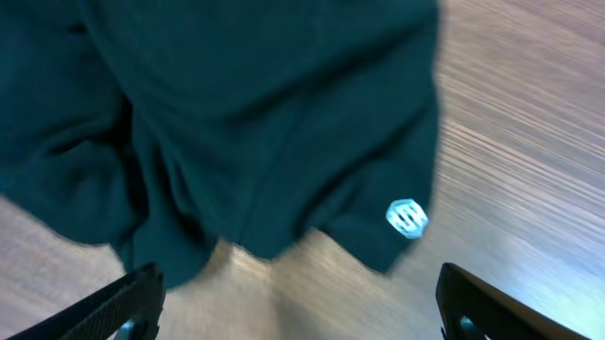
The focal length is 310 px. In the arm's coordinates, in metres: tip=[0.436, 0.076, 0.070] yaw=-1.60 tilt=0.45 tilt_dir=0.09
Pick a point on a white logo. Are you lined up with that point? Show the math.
White logo: pixel (406, 216)
Going straight down, the gripper lands at: (308, 240)
Error right in the picture ≈ 0.049 m
Error up in the picture ≈ 0.010 m
Picture right, in the arm's axes = (cos(yaw), sin(yaw)) = (cos(-1.60), sin(-1.60)) = (-0.029, -1.000)
Picture up, in the arm's axes = (-sin(yaw), cos(yaw)) = (1.000, -0.029)
Move = error right × picture right + error up × picture up = 0.049 × (-0.029, -1.000) + 0.010 × (1.000, -0.029) = (0.009, -0.049) m
Goal = tip + move = (0.436, 0.076) + (0.009, -0.049) = (0.445, 0.027) m
Distance to move = √(0.009² + (-0.049)²) = 0.050 m
Lined up (within 0.02 m)? 0.050 ≥ 0.02, so no
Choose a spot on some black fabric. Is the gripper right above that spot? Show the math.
Black fabric: pixel (225, 118)
Going straight down, the gripper lands at: (308, 240)
Error right in the picture ≈ -0.036 m
Error up in the picture ≈ 0.056 m
Picture right, in the arm's axes = (cos(yaw), sin(yaw)) = (cos(-1.60), sin(-1.60)) = (-0.029, -1.000)
Picture up, in the arm's axes = (-sin(yaw), cos(yaw)) = (1.000, -0.029)
Move = error right × picture right + error up × picture up = -0.036 × (-0.029, -1.000) + 0.056 × (1.000, -0.029) = (0.057, 0.034) m
Goal = tip + move = (0.436, 0.076) + (0.057, 0.034) = (0.493, 0.110) m
Distance to move = √(0.057² + 0.034²) = 0.066 m
Lined up (within 0.02 m)? 0.066 ≥ 0.02, so no
